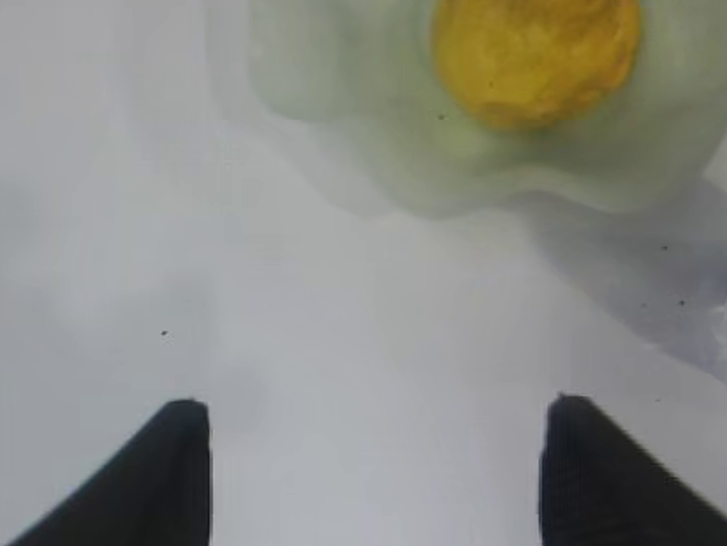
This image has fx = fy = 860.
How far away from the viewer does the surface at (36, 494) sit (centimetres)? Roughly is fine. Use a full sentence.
From the lens, the surface at (36, 494) is about 33 centimetres away.

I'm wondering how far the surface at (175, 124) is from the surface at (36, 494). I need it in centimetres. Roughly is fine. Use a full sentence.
The real-world distance between the surface at (36, 494) and the surface at (175, 124) is approximately 16 centimetres.

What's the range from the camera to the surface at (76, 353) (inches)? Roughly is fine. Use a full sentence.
Measured from the camera, the surface at (76, 353) is 14 inches away.

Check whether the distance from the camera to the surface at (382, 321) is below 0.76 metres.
Yes.

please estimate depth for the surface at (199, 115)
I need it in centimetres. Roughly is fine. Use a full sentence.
In this image, the depth of the surface at (199, 115) is roughly 37 centimetres.

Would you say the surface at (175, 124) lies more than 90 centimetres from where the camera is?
No.

